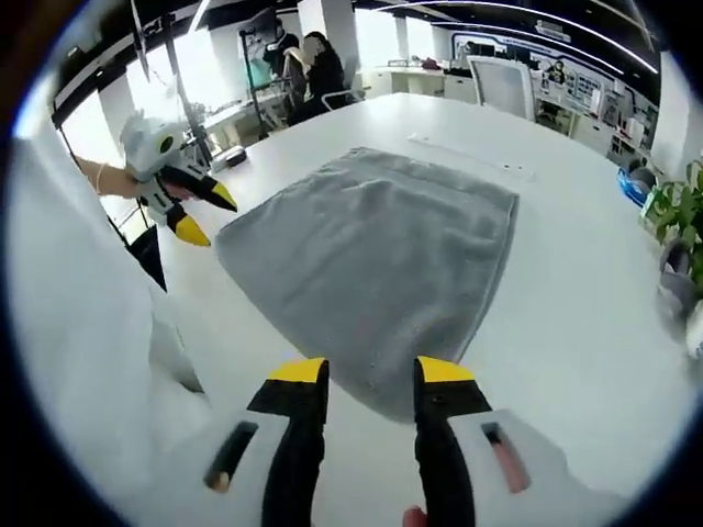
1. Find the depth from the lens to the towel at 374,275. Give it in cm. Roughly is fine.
23 cm
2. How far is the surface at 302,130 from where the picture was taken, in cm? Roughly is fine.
64 cm
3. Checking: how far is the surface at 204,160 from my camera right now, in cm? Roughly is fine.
75 cm
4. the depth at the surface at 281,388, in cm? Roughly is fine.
8 cm
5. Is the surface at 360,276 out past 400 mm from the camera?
no
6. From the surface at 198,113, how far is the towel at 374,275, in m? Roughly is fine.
3.40 m
